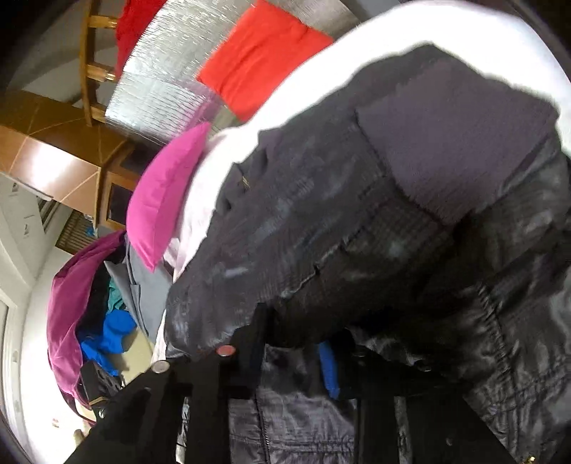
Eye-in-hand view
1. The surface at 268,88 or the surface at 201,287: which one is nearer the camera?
The surface at 201,287
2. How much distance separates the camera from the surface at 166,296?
Approximately 61.9 centimetres
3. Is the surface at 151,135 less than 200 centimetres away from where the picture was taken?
Yep
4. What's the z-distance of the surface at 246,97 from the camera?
Approximately 54.9 centimetres
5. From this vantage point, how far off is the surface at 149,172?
Approximately 48.4 centimetres
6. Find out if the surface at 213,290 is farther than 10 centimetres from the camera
Yep
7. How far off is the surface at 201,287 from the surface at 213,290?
Approximately 3.0 centimetres
